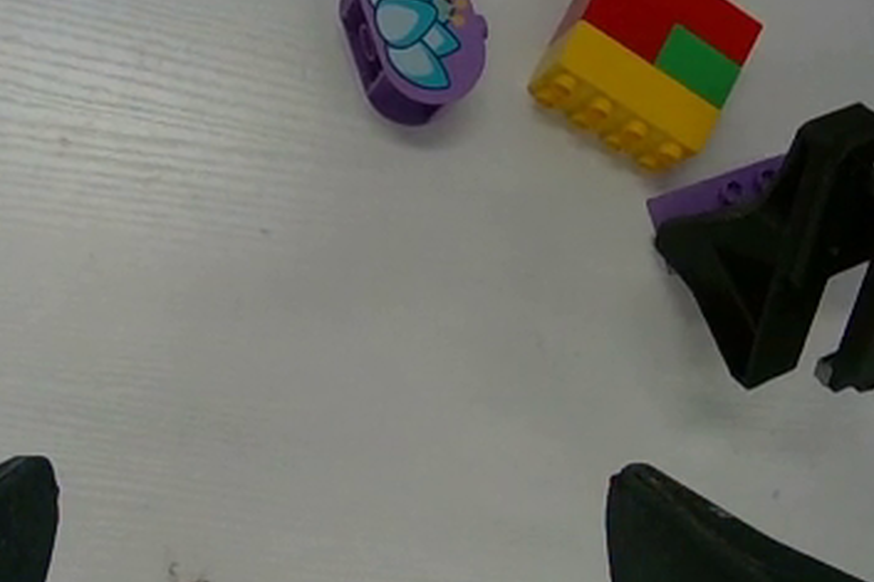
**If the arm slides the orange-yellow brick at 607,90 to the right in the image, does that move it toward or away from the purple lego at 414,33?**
Away from.

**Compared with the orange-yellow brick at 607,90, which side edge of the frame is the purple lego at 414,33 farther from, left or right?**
Right.

